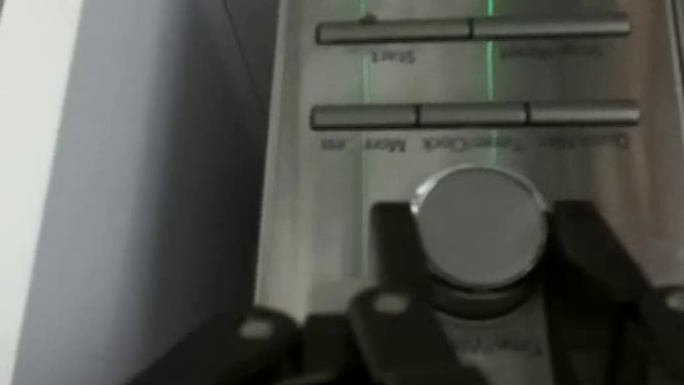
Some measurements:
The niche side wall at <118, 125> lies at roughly 23 centimeters from the camera.
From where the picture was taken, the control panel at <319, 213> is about 19 centimeters away.
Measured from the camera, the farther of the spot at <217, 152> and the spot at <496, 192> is the spot at <217, 152>.
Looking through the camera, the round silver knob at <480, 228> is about 17 centimeters away.
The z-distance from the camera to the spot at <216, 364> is 11 centimeters.
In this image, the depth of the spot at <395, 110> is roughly 20 centimeters.
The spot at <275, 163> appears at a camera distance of 20 centimeters.
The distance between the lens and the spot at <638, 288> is 14 centimeters.
